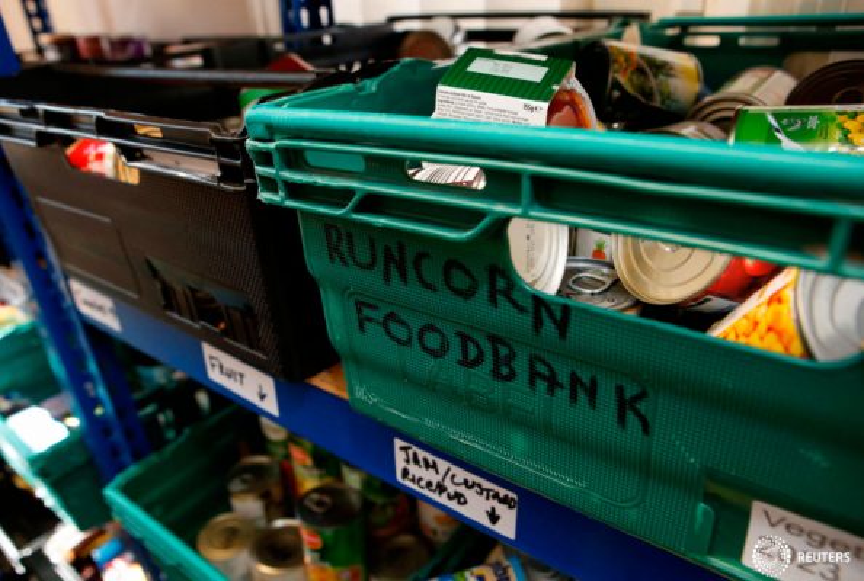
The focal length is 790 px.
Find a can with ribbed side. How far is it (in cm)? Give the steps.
Pixel: (744, 95)
Edges: (688, 118), (790, 74)
Size in pixels = √((790 - 688)² + (118 - 74)²) = 111 px
Actual size ≈ 9.6 cm
Distance = focal length · actual size / size in pixels = 790 · 9.6 / 111 = 68.3 cm
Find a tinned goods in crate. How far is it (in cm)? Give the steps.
Pixel: (639, 83)
Edges: (576, 70), (698, 93)
Size in pixels = √((698 - 576)² + (93 - 70)²) = 124 px
Actual size ≈ 11.3 cm
Distance = focal length · actual size / size in pixels = 790 · 11.3 / 124 = 72.0 cm
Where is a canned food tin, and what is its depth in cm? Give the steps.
Pixel: (685, 275)
Edges: (616, 263), (760, 285)
Size in pixels = √((760 - 616)² + (285 - 263)²) = 146 px
Actual size ≈ 8.8 cm
Distance = focal length · actual size / size in pixels = 790 · 8.8 / 146 = 47.6 cm
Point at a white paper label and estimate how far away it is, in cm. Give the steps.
Pixel: (457, 488)
Edges: (393, 451), (515, 522)
Size in pixels = √((515 - 393)² + (522 - 451)²) = 141 px
Actual size ≈ 9.5 cm
Distance = focal length · actual size / size in pixels = 790 · 9.5 / 141 = 53.2 cm
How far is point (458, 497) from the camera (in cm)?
53.4
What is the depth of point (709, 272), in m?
0.456
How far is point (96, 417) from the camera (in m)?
0.932
